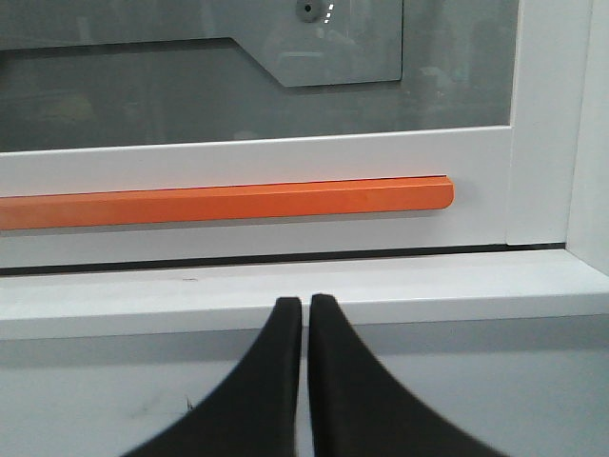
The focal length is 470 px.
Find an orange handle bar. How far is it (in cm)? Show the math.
Location: (229, 203)
Endpoints: (226, 187), (227, 219)
Size in pixels = sqrt((227 - 226)**2 + (219 - 187)**2) = 32 px
Physical size ~ 2.9 cm
Distance from the camera = focal length * physical size / size in pixels = 470 * 2.9 / 32 = 42.6 cm
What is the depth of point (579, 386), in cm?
36.5
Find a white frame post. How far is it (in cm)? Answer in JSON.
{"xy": [541, 123], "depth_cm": 39.2}
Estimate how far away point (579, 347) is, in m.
0.365
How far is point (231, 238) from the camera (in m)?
0.417
